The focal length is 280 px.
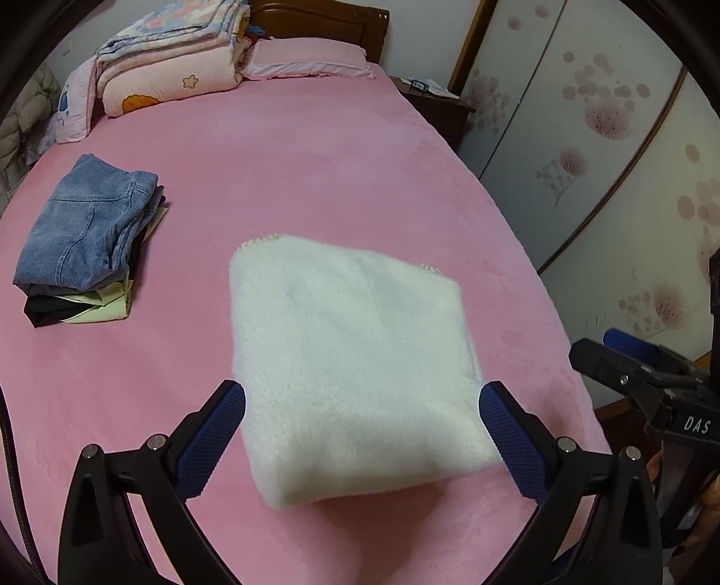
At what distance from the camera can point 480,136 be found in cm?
143.9

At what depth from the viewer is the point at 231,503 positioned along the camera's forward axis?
22.2 centimetres

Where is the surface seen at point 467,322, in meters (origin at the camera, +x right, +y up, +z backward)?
(0.166, -0.045, -0.408)

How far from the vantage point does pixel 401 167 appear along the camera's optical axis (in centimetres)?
63.1

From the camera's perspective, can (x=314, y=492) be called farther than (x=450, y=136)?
No

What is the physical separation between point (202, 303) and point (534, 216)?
4.478ft

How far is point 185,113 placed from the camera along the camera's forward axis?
27.38 inches

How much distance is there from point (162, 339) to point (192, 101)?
1.018 metres

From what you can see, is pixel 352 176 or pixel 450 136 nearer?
pixel 352 176

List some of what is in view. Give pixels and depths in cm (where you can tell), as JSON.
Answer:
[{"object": "white fluffy garment", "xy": [352, 364]}, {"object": "pink bed", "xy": [315, 178], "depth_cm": 54.7}, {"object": "pink pillow", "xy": [311, 56]}]

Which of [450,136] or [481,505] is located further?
[450,136]

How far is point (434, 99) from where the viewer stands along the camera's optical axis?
1.243m

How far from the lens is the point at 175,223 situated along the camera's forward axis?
1.394ft

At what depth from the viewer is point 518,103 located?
1.052 m

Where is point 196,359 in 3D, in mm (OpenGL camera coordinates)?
(-214, -85, -311)

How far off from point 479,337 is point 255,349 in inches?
12.60

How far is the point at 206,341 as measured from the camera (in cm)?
32.6

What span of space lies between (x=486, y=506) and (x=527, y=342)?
0.278m
